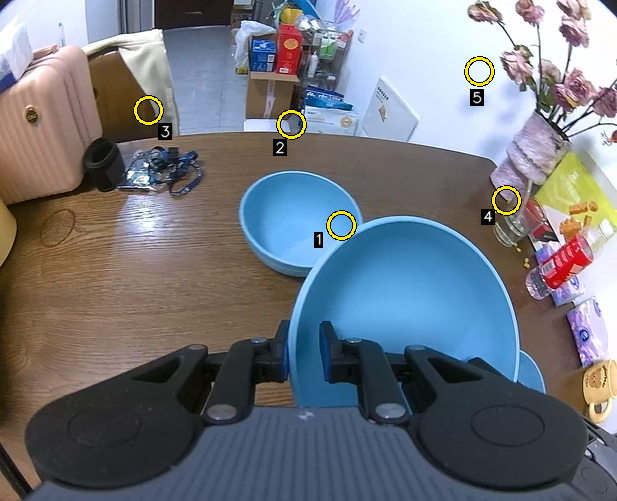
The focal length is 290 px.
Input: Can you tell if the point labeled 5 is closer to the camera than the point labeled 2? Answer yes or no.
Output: Yes.
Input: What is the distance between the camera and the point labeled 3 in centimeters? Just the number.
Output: 52
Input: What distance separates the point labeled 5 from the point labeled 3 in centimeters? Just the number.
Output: 98
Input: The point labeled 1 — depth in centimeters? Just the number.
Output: 39
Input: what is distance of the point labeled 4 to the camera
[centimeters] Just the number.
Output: 61
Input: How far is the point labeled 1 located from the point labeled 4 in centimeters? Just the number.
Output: 53
